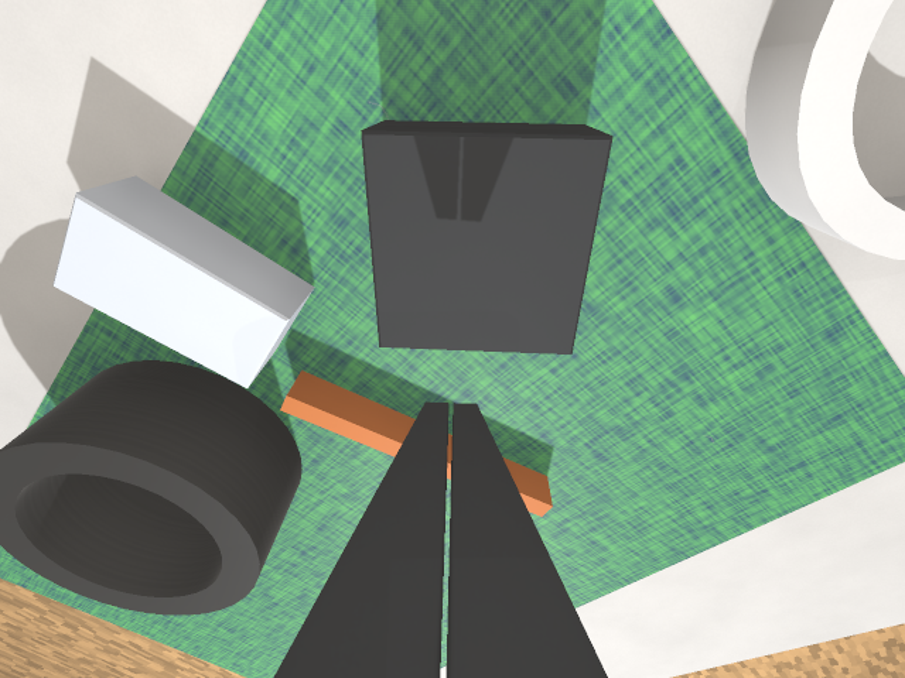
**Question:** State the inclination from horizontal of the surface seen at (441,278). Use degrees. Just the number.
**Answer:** 0

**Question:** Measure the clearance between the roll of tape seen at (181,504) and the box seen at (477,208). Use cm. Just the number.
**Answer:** 8

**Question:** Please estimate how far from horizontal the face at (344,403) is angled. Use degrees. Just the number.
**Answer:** 90

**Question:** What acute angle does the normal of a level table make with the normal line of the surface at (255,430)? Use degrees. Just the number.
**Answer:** 90

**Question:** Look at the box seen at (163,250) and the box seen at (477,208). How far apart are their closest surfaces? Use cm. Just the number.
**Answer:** 3

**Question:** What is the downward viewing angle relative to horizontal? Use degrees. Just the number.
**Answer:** 59

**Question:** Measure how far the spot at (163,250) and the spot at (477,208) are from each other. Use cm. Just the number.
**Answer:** 9

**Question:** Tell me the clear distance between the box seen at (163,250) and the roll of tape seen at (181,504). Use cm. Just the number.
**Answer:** 3

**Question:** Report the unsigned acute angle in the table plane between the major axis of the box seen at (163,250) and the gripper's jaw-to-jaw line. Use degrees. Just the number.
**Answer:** 35

